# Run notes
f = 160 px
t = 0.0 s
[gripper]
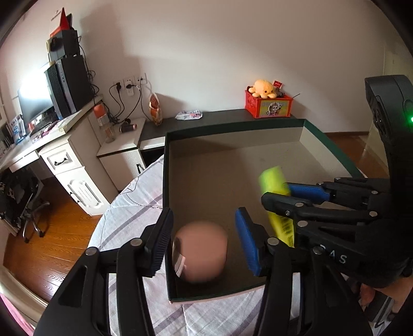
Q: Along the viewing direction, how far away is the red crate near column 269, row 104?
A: Along the camera's viewing axis, the red crate near column 269, row 104 is 99.7 cm out.
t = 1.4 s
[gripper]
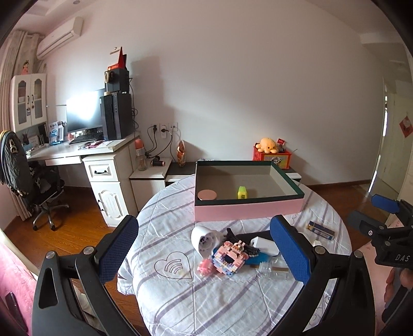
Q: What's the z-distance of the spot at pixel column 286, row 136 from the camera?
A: The depth of the spot at pixel column 286, row 136 is 146.1 cm.
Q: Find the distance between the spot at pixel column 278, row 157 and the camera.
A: Measured from the camera, the spot at pixel column 278, row 157 is 132.5 cm away.
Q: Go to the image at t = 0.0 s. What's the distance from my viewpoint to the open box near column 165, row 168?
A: The depth of the open box near column 165, row 168 is 19.5 cm.
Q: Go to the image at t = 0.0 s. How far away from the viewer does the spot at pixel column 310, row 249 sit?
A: The estimated depth of the spot at pixel column 310, row 249 from the camera is 6.3 cm.
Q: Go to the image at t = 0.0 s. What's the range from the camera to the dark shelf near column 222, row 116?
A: Seen from the camera, the dark shelf near column 222, row 116 lies at a depth of 110.3 cm.
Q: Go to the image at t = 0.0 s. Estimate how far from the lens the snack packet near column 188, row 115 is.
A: The camera is separated from the snack packet near column 188, row 115 by 110.9 cm.
